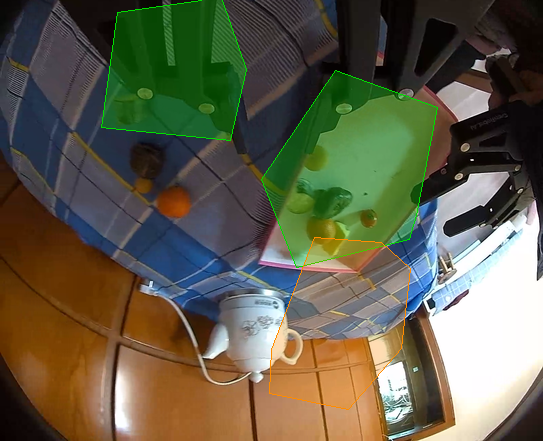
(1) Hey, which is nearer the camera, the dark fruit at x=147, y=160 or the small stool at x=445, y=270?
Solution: the dark fruit
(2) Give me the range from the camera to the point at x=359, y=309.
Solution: 58.9 cm
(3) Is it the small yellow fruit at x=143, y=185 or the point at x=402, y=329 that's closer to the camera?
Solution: the small yellow fruit at x=143, y=185
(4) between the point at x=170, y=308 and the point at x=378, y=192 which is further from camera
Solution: the point at x=170, y=308
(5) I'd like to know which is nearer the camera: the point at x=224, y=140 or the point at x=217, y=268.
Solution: the point at x=224, y=140
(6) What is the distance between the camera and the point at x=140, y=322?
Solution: 32.6 cm
